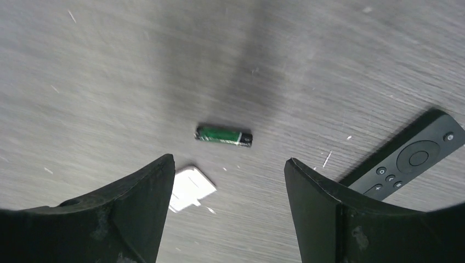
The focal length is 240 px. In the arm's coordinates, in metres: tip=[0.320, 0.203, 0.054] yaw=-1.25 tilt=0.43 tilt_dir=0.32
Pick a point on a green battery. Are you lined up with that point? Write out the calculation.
Green battery: pixel (209, 133)
Where the gripper would land: (229, 133)
Gap right in the picture ≈ -0.016 m
Gap up in the picture ≈ 0.000 m
Picture right, in the arm's axes = (cos(yaw), sin(yaw)) = (cos(-1.25), sin(-1.25)) = (0.315, -0.949)
Picture up, in the arm's axes = (-sin(yaw), cos(yaw)) = (0.949, 0.315)
Move = gap right × picture right + gap up × picture up = -0.016 × (0.315, -0.949) + 0.000 × (0.949, 0.315) = (-0.005, 0.015) m
Goal = tip + move = (0.320, 0.203) + (-0.005, 0.015) = (0.315, 0.218) m
Length of the move = √((-0.005)² + 0.015²) = 0.016 m
Lined up (within 0.02 m)? 0.016 < 0.02, so yes
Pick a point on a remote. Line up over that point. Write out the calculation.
Remote: pixel (431, 137)
Where the gripper would land: (229, 133)
Gap right in the picture ≈ 0.150 m
Gap up in the picture ≈ 0.002 m
Picture right, in the arm's axes = (cos(yaw), sin(yaw)) = (cos(-1.25), sin(-1.25)) = (0.315, -0.949)
Picture up, in the arm's axes = (-sin(yaw), cos(yaw)) = (0.949, 0.315)
Move = gap right × picture right + gap up × picture up = 0.150 × (0.315, -0.949) + 0.002 × (0.949, 0.315) = (0.049, -0.142) m
Goal = tip + move = (0.320, 0.203) + (0.049, -0.142) = (0.369, 0.061) m
Length of the move = √(0.049² + (-0.142)²) = 0.150 m
Lined up before moving (within 0.02 m)? 0.150 ≥ 0.02, so no
